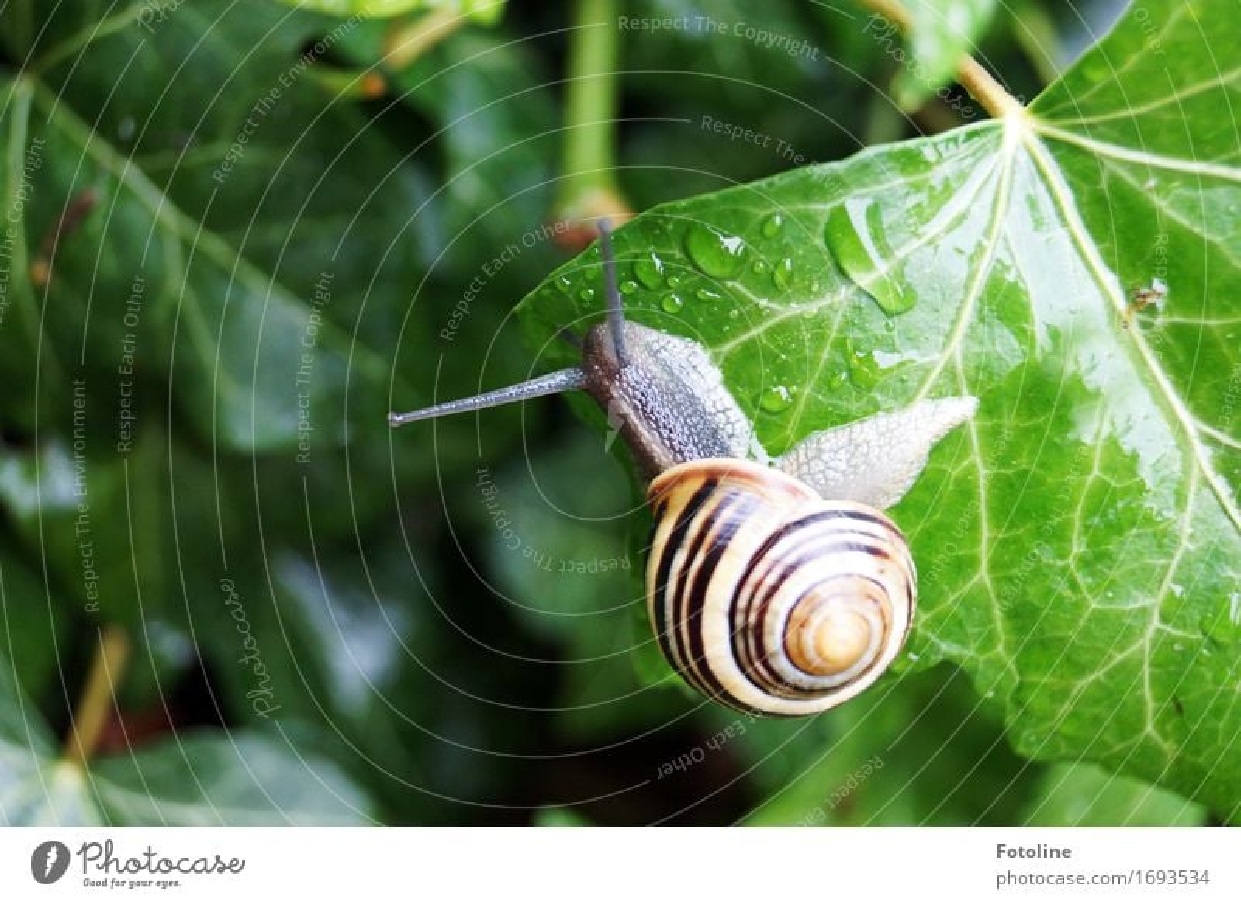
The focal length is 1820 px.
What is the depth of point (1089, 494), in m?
0.18
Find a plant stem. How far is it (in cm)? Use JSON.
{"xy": [96, 695], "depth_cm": 19.1}
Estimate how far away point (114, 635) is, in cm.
19.2
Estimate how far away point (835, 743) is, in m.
0.20
